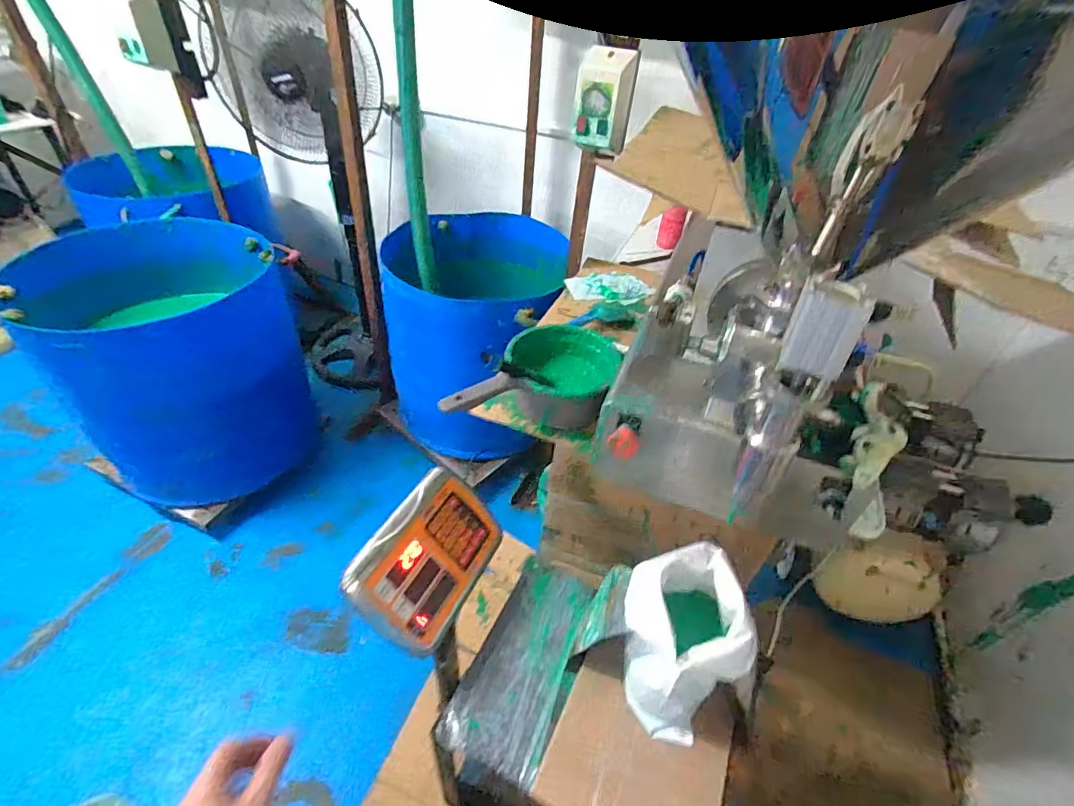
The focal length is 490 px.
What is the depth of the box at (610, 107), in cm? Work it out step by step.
Endpoints: (613, 46), (594, 152)
Physical span ≈ 20.3 cm
Apparent span = √((613 - 594)² + (152 - 46)²) = 108 px
Depth = focal length · physical span / apparent span = 490 · 20.3 / 108 = 92.1 cm
